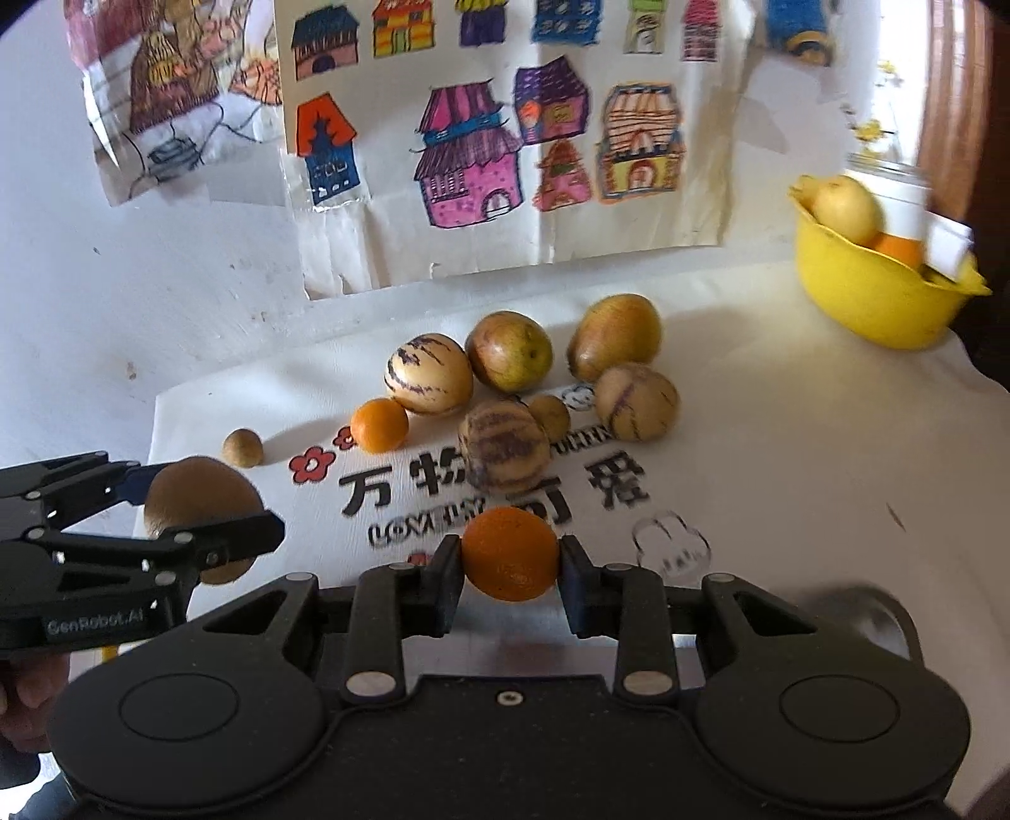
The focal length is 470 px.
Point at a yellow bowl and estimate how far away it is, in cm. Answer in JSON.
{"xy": [896, 306], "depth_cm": 27.5}
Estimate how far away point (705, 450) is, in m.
0.27
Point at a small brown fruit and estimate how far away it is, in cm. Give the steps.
Position in the image: (559, 417)
Edge pixels: (539, 395), (565, 435)
Apparent size = sqrt((565 - 539)**2 + (435 - 395)**2) = 48 px
Real size ~ 2.8 cm
Depth = focal length * real size / apparent size = 470 * 2.8 / 48 = 27.4 cm
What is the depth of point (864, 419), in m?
0.28
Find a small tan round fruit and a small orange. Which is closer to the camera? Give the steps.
Small tan round fruit: pixel (636, 400), depth ~ 25.6 cm
Small orange: pixel (510, 547), depth ~ 12.5 cm
Comparison: 12.5 < 25.6
Closer to the camera: small orange
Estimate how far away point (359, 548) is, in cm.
24.2
